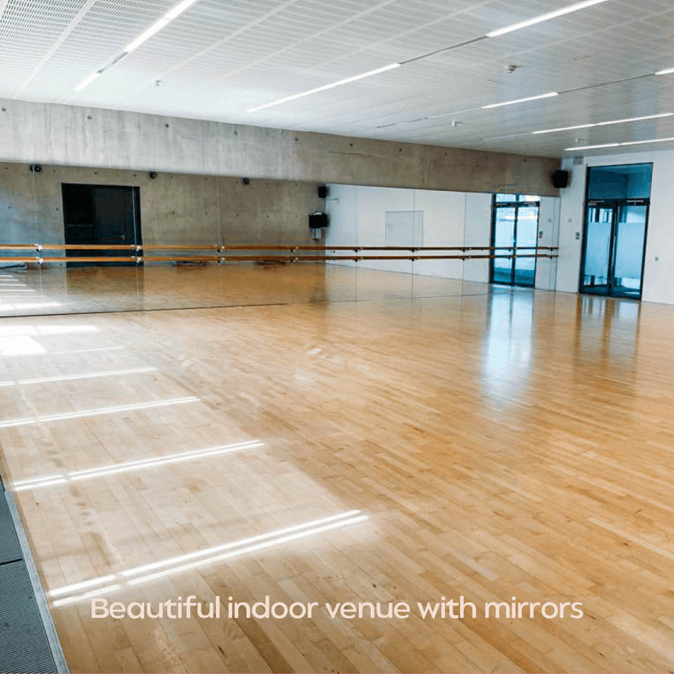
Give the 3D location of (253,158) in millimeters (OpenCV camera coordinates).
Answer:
(-1582, -3395, 12094)

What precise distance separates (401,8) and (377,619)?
5.09 metres

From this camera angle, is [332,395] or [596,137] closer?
[332,395]

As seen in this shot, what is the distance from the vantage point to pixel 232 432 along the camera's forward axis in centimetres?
490

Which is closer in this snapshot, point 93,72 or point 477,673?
point 477,673

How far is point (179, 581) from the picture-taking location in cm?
287

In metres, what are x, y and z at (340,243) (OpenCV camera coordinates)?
(0.08, -2.02, 13.82)

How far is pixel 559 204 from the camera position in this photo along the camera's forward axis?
55.4 feet

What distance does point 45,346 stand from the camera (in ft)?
26.9

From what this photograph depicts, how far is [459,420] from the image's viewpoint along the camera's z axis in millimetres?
5312

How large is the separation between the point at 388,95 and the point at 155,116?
4.27 m

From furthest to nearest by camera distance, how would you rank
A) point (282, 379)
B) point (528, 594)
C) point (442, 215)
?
point (442, 215), point (282, 379), point (528, 594)

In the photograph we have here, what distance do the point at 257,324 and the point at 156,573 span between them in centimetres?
761

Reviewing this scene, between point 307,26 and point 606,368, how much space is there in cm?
499

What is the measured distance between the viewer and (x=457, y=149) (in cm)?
1490

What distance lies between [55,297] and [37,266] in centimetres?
60

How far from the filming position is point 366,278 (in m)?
14.8

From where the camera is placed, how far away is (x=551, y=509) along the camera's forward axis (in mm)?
3656

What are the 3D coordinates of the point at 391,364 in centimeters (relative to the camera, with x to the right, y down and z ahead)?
(64, 33, 743)

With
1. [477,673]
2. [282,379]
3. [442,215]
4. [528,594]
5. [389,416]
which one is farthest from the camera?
[442,215]

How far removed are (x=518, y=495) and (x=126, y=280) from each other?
9.61 meters

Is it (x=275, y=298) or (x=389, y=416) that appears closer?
(x=389, y=416)

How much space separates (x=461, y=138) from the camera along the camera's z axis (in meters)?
13.4
